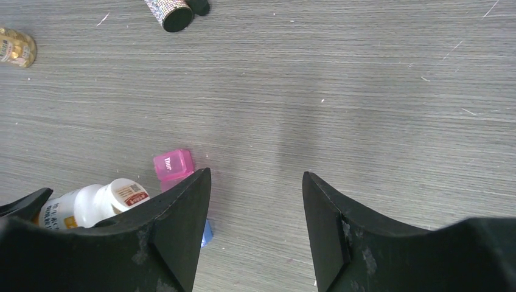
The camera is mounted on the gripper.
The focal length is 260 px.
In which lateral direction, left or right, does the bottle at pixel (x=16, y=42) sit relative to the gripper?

left

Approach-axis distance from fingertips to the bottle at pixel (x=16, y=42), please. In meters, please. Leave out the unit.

0.26

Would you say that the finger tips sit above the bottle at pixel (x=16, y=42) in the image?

no

